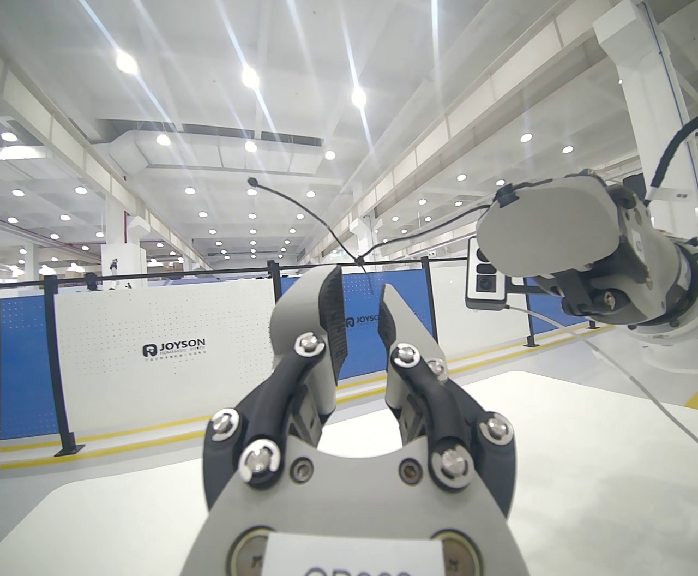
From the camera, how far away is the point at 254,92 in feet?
10.909

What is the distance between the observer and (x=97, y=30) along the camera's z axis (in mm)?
2290

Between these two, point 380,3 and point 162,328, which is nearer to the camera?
point 162,328

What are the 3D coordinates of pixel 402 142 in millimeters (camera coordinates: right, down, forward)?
(877, -2607, 4606)

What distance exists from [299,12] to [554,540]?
4.013 meters

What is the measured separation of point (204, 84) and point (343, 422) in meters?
4.239

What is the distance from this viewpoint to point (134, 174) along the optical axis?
13.691 ft

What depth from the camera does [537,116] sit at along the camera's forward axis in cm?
372.4

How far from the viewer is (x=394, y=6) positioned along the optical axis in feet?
8.650

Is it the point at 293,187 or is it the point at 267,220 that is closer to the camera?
the point at 293,187

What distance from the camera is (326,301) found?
0.104m

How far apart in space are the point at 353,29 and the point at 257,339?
3.515 m

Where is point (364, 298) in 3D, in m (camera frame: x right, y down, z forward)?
(0.101, 0.087, 2.295)

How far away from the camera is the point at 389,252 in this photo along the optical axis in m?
6.089

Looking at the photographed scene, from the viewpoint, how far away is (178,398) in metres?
1.846

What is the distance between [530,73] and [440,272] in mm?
2929

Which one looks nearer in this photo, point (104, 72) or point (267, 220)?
point (104, 72)

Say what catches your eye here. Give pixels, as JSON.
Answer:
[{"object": "zip tie", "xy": [317, 218]}]
